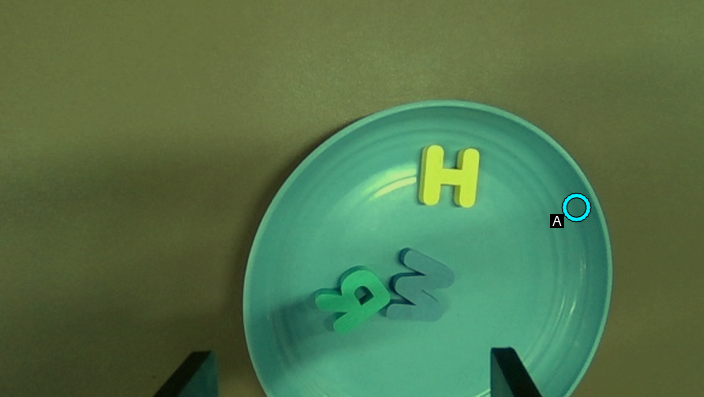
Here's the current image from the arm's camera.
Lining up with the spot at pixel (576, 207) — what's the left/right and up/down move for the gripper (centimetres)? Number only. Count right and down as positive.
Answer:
(12, -4)
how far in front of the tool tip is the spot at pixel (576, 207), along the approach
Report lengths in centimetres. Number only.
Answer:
10
